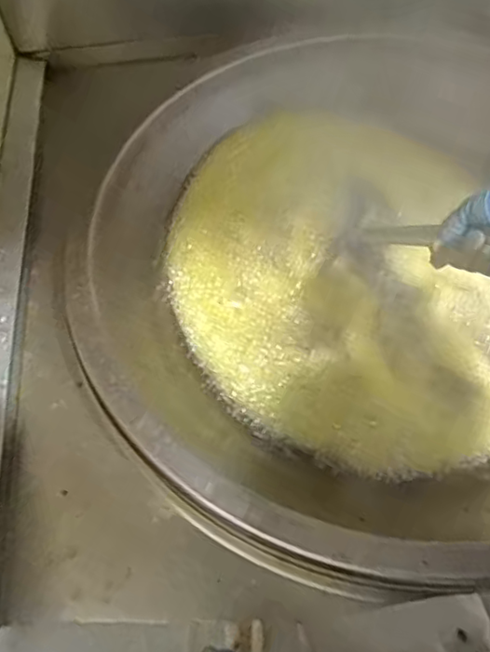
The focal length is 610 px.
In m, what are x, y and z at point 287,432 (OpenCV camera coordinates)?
(0.050, 0.123, 0.725)

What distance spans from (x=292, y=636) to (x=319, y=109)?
2.350 feet

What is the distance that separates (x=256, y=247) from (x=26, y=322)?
0.315m

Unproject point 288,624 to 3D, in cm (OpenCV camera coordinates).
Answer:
(3.7, 24.8, 53.7)

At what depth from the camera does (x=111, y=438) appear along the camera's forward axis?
63.5 cm

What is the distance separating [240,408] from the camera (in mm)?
735

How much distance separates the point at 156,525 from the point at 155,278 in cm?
33.0

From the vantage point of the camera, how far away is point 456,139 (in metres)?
0.902

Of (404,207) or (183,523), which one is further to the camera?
(404,207)

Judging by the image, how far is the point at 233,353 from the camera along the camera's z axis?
775 mm

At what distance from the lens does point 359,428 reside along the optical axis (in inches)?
28.59

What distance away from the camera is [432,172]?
2.960ft

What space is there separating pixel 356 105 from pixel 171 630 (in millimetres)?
745

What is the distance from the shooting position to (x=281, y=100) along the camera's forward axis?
0.896 meters

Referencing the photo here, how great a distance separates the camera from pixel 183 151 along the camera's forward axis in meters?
0.847

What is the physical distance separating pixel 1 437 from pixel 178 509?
0.188 metres

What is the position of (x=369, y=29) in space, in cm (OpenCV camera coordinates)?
(19.3, -46.2, 90.3)

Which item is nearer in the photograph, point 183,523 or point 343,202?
point 183,523

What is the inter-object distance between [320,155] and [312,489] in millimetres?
496

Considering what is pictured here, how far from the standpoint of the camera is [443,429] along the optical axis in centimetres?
71.9

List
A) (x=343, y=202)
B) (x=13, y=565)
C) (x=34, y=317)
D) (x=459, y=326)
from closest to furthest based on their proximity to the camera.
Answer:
(x=13, y=565) < (x=34, y=317) < (x=459, y=326) < (x=343, y=202)

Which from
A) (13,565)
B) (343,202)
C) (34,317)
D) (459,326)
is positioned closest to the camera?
(13,565)

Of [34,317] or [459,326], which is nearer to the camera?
[34,317]
